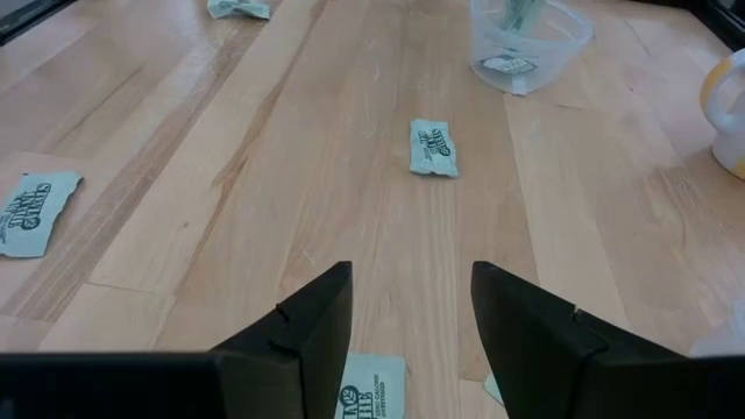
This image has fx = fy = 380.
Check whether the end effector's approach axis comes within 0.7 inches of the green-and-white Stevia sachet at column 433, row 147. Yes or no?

no

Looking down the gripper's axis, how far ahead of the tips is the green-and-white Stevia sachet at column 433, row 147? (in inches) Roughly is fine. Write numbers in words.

seven inches

